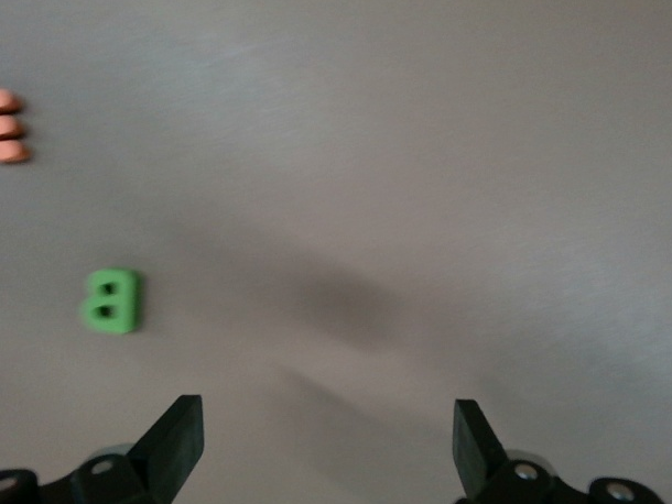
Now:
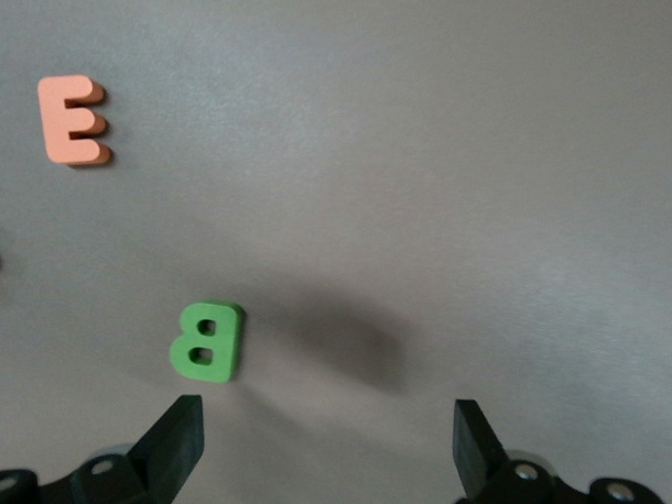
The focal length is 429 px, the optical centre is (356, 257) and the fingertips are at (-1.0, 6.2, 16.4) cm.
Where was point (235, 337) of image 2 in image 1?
[134, 297]
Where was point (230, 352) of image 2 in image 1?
[131, 310]
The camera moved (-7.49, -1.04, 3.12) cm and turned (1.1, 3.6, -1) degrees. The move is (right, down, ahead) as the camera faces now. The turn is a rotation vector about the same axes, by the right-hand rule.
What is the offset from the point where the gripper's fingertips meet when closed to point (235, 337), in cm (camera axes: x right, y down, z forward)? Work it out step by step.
In image 1: (134, 297)
Lens distortion: small
Without the rotation = (134, 297) rotated by (-1.1, -3.6, 1) degrees = (97, 303)
Disparity in x = 97 - 235 = -138 px
Pixels from centre = 97 - 356 = -259 px
Depth = (focal length · move right - pixels from centre · move ahead) / disparity = (429 · (-7.49) - (-259) · 3.12) / (-138) = (-3213.21 - (-808.08)) / (-138) = -2405.13 / (-138) = 17.4 cm
Right of the camera = (x - centre x) · depth / focal length = (235 - 356) · 17.4 / 429 = -4.9 cm
Down from the camera = (y - centre y) · depth / focal length = (337 - 257) · 17.4 / 429 = 3.2 cm
From the fingertips = (right, down, depth) - fingertips = (-4.9, 3.2, 17.4) - (-1.0, 6.2, 16.4) = (-3.9, -3.0, 1.0) cm
Would closing now pinch that exact spot? no
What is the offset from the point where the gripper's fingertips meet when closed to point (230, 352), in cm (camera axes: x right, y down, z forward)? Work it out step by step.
In image 1: (131, 310)
Lens distortion: small
Without the rotation = (131, 310) rotated by (-1.1, -3.6, 1) degrees = (94, 316)
Disparity in x = 94 - 230 = -136 px
Pixels from centre = 94 - 356 = -262 px
Depth = (focal length · move right - pixels from centre · move ahead) / disparity = (429 · (-7.49) - (-262) · 3.12) / (-136) = (-3213.21 - (-817.44)) / (-136) = -2395.77 / (-136) = 17.6 cm
Right of the camera = (x - centre x) · depth / focal length = (230 - 356) · 17.6 / 429 = -5.2 cm
Down from the camera = (y - centre y) · depth / focal length = (352 - 257) · 17.6 / 429 = 3.9 cm
From the fingertips = (right, down, depth) - fingertips = (-5.2, 3.9, 17.6) - (-1.0, 6.2, 16.4) = (-4.2, -2.3, 1.2) cm
Would closing now pinch that exact spot? no
